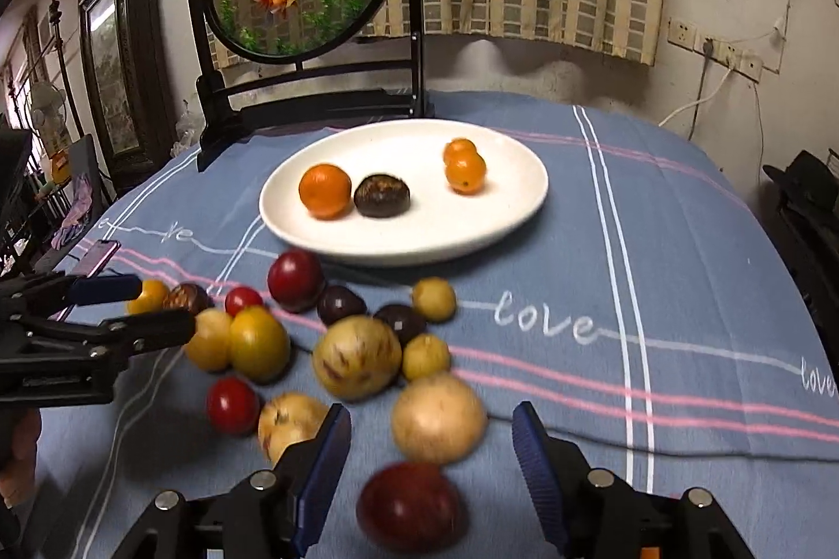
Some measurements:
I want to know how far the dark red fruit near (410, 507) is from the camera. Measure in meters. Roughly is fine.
0.12 m
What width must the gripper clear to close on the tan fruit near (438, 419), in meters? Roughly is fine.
0.04 m
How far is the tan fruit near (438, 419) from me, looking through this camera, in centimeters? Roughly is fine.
15 cm
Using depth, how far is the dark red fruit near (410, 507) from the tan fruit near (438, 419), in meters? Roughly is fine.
0.04 m
